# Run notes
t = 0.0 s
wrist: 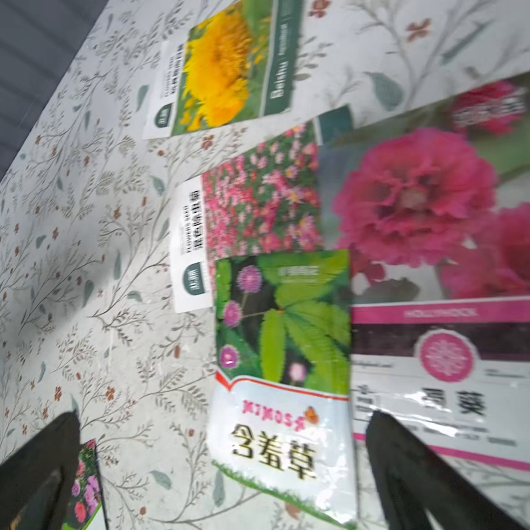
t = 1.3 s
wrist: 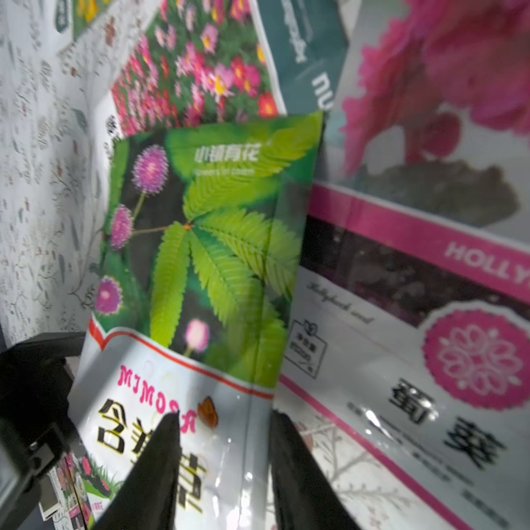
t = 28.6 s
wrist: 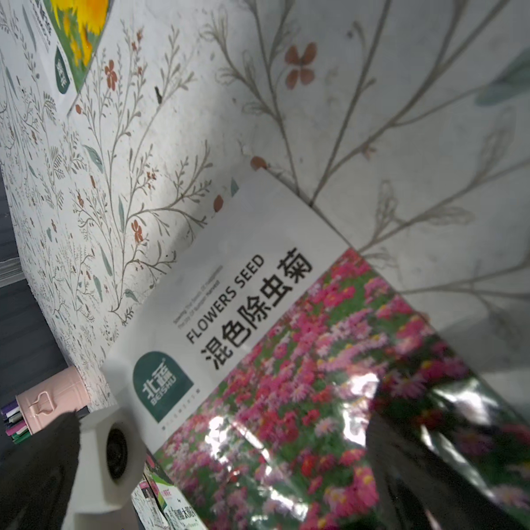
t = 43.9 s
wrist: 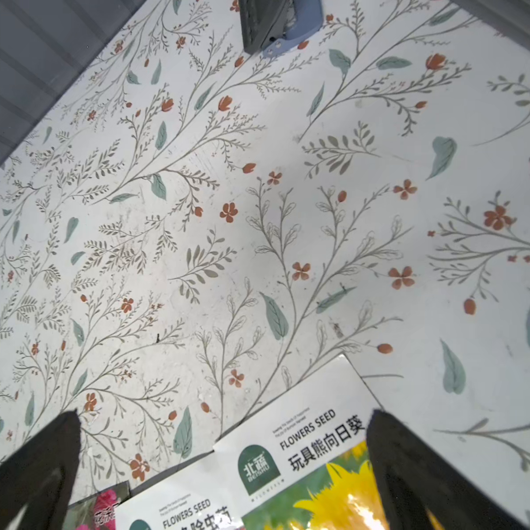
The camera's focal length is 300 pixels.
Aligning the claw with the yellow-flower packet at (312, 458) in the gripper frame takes 5cm right and 10cm down.
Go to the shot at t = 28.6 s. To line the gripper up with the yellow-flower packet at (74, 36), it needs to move 10cm left.
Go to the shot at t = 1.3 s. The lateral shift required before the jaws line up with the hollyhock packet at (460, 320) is 6cm right.
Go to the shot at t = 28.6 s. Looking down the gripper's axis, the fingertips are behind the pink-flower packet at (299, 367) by 2cm.
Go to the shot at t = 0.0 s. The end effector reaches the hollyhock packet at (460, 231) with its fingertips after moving 13cm right, 3cm up and 9cm forward.
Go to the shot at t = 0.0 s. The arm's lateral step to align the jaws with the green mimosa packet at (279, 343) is 4cm right.
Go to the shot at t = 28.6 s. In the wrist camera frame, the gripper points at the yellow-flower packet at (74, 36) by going up.
